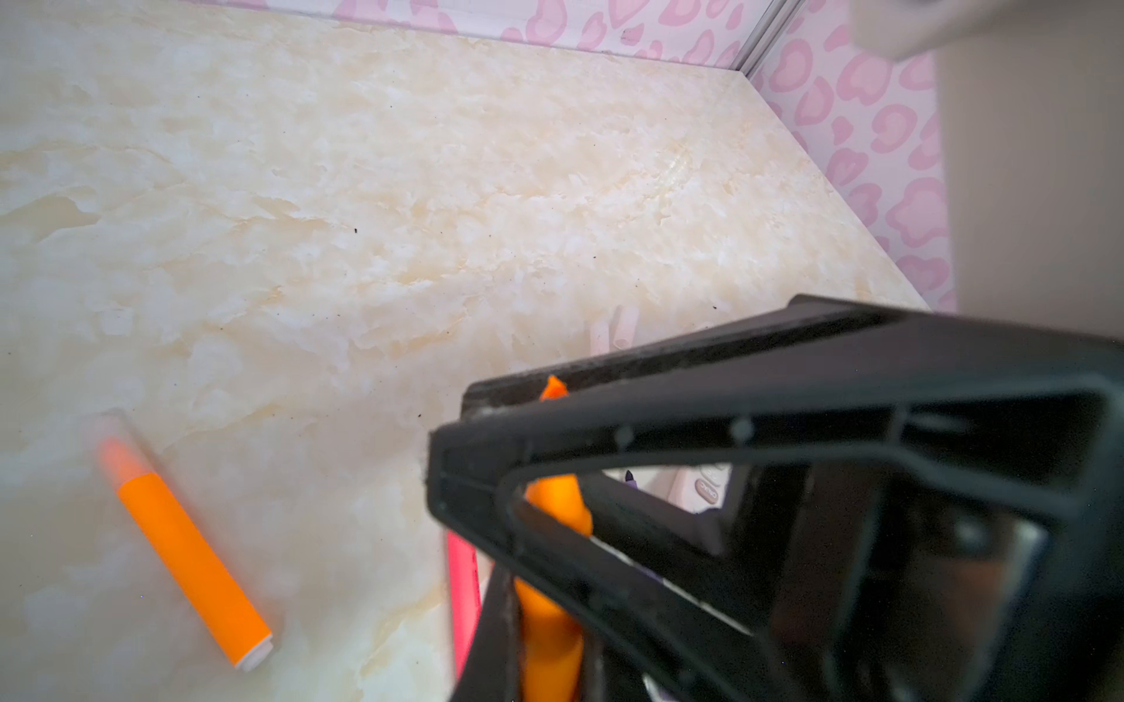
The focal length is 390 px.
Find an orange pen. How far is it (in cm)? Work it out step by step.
Pixel: (243, 637)
Endpoints: (97, 420), (260, 661)
Span in pixels = √((260 − 97)² + (661 − 420)²) = 291 px
Physical span ≈ 14.1 cm
Distance from the camera = focal length × physical span ÷ span in pixels = 390 × 14.1 ÷ 291 = 18.9 cm
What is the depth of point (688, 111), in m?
0.56
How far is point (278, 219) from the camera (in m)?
0.28
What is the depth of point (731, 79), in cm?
65.9
